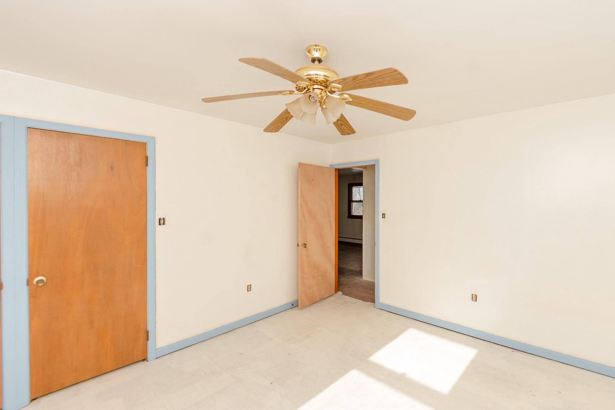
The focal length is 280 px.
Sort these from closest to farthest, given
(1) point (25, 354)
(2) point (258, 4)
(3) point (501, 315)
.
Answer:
(2) point (258, 4) → (1) point (25, 354) → (3) point (501, 315)

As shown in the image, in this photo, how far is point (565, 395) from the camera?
2.15m

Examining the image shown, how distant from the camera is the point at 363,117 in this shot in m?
3.13

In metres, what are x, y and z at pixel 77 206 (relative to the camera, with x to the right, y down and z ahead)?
(-1.88, 0.02, 2.29)

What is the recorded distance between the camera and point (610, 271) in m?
2.45

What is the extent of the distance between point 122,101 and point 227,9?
5.59 ft

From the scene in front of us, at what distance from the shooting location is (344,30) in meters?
1.54

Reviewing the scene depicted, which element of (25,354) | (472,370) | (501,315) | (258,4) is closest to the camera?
(258,4)

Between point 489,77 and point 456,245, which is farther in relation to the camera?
point 456,245

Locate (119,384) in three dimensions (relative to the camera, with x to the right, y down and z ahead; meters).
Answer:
(-1.56, 1.49, 2.27)

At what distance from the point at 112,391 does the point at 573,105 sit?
469cm

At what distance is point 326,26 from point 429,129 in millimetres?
2461

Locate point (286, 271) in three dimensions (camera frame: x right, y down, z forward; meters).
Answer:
(-0.31, 0.95, 3.95)

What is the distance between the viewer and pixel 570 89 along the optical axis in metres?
2.36

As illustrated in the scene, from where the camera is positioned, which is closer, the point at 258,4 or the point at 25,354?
the point at 258,4

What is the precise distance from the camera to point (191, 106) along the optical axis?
2.80 m

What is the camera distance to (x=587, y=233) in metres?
2.56

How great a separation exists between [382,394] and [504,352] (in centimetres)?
154

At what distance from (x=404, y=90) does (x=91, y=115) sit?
2602 millimetres

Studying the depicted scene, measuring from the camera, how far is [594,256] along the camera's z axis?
8.28 feet

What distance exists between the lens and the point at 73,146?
7.51ft

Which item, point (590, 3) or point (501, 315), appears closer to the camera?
point (590, 3)

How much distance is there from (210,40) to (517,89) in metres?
2.40
